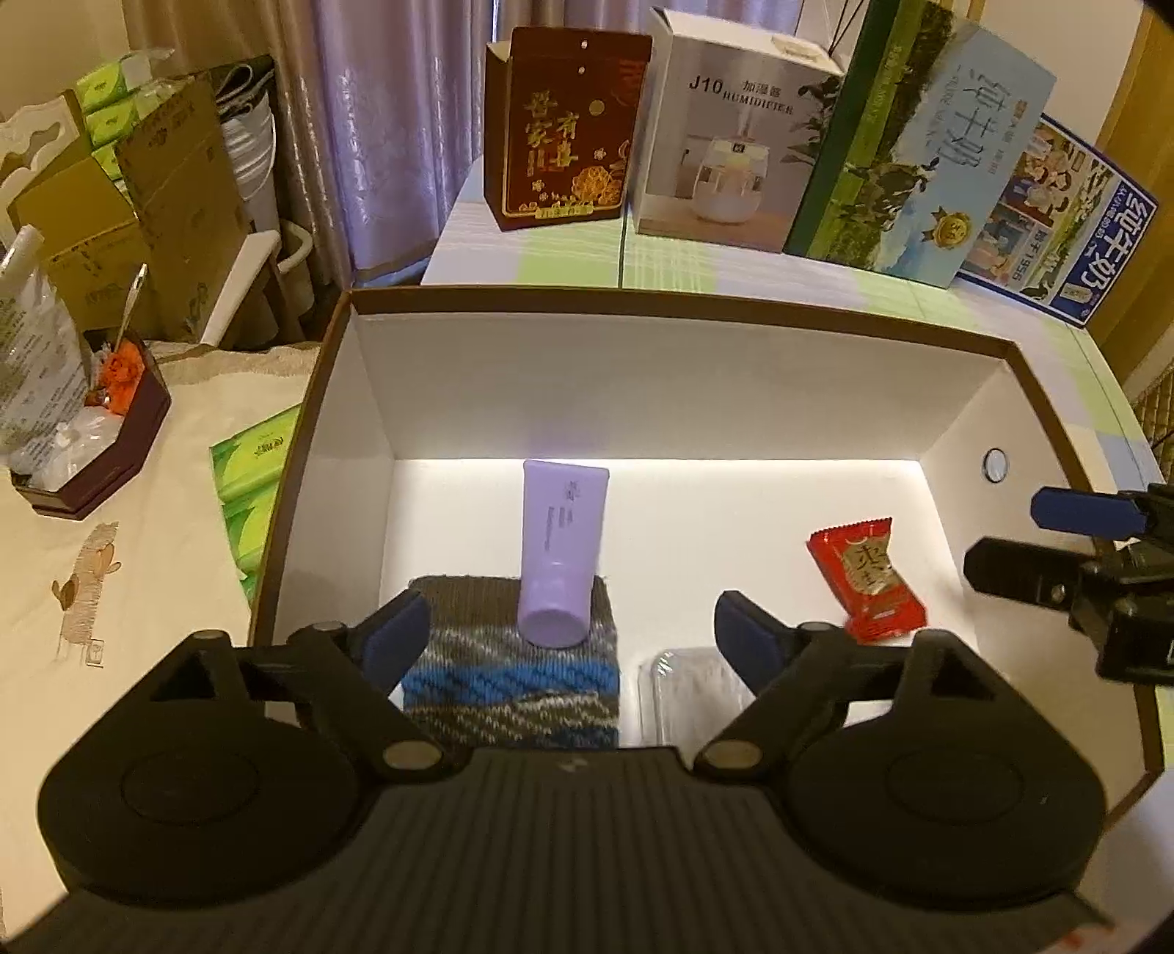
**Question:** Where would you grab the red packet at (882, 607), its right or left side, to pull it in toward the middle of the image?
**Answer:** Left.

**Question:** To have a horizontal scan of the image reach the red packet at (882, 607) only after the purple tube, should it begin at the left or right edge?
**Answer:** Left.

